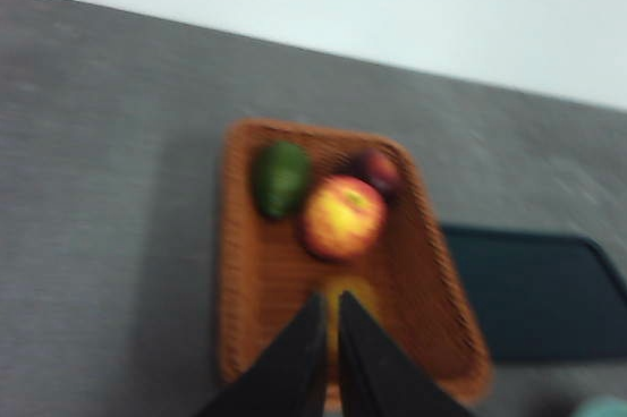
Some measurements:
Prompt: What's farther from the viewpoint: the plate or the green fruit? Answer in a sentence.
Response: Of the plate and the green fruit, the one with the larger depth is the plate.

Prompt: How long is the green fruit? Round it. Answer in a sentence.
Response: The estimate for the length of the green fruit is 7cm.

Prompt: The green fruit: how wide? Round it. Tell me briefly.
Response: The estimated width of the green fruit is 5cm.

